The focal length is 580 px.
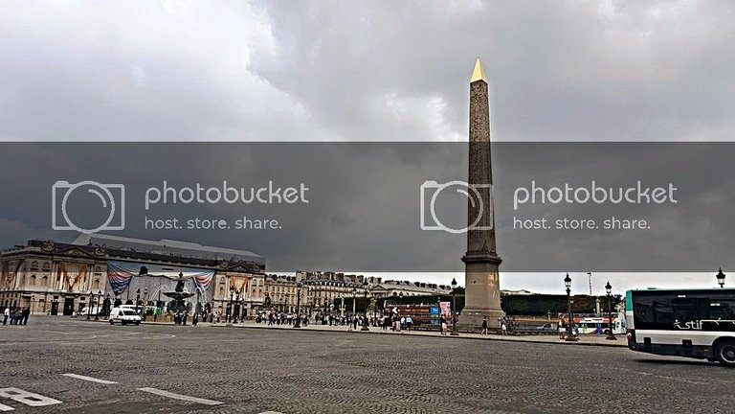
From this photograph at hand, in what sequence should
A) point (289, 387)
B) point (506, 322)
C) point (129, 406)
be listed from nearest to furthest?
point (129, 406) < point (289, 387) < point (506, 322)

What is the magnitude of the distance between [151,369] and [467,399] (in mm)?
7638

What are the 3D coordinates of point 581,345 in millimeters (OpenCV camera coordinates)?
(11289, 7299, 30516)

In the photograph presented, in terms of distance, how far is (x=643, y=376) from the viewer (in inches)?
547

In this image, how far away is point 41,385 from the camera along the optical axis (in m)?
10.1

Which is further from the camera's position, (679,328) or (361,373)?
(679,328)

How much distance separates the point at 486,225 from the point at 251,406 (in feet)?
99.9

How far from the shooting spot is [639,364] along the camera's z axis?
1769cm

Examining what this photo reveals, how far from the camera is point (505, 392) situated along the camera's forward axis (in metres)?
10.3

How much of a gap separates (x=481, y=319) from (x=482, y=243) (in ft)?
17.6

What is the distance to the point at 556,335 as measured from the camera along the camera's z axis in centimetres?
4381

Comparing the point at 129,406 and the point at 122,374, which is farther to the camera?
the point at 122,374

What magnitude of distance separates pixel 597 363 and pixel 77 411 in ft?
48.9

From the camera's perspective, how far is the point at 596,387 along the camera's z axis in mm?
11281

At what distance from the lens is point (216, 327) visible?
170 feet

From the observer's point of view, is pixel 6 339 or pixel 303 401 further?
pixel 6 339

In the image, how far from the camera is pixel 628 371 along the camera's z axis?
49.9ft

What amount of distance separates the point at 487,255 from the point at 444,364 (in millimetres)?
21716

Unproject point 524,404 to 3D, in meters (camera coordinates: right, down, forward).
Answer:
(2.42, 3.04, 8.89)

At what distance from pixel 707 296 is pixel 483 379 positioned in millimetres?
9253

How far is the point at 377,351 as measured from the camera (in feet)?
69.7

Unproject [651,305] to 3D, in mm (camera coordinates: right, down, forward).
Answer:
(9003, 3112, 18344)

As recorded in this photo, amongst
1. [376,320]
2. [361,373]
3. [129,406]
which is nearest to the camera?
[129,406]
